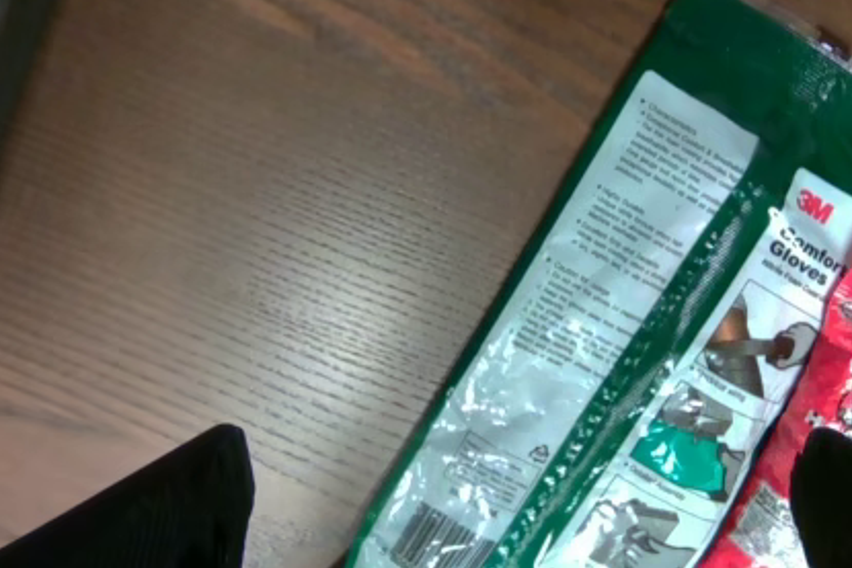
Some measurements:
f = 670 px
- To center the gripper on the packet at (762,165), go left or right?
= right
- From this vantage point, how far off is the packet at (762,165)? Measure in m.
= 0.251
